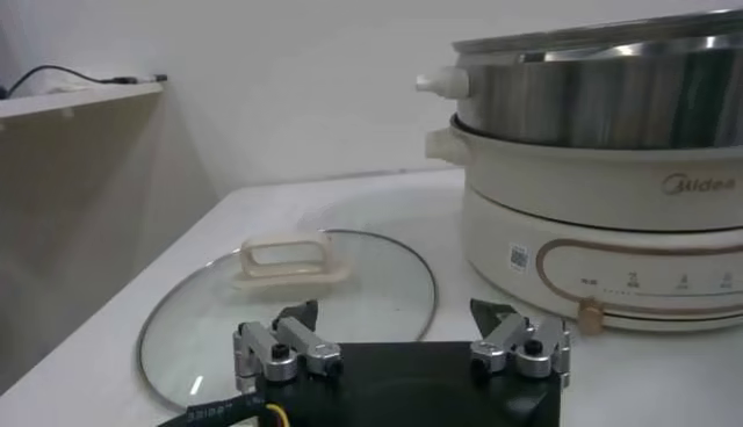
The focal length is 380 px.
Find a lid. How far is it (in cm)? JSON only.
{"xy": [373, 292], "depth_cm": 37.9}
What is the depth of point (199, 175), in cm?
75.3
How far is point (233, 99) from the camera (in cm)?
69.5
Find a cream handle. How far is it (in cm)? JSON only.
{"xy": [259, 270], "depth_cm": 37.3}
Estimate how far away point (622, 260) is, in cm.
26.3
